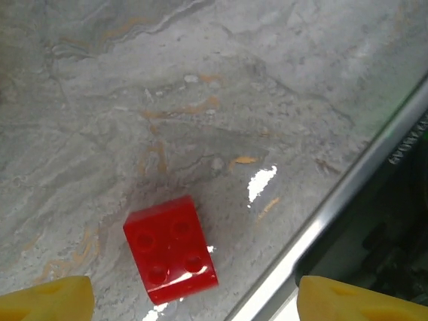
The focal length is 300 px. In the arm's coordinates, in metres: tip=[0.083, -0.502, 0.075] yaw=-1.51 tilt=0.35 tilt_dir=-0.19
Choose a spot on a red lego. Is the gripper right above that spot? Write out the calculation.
Red lego: at (170, 248)
Spot straight below the gripper: (187, 254)
Gap right in the image: about -0.007 m
Gap up in the image: about 0.002 m
Image right, in the arm's axes = (cos(yaw), sin(yaw)) = (cos(-1.51), sin(-1.51)) = (0.061, -0.998)
Image up, in the arm's axes = (-sin(yaw), cos(yaw)) = (0.998, 0.061)
Move = gap right * image right + gap up * image up = -0.007 * (0.061, -0.998) + 0.002 * (0.998, 0.061) = (0.002, 0.007) m
Target = tip + move = (0.083, -0.502) + (0.002, 0.007) = (0.085, -0.495) m
Length of the move = sqrt(0.002^2 + 0.007^2) = 0.007 m
Lined up (within 0.02 m)? 0.007 < 0.02, so yes
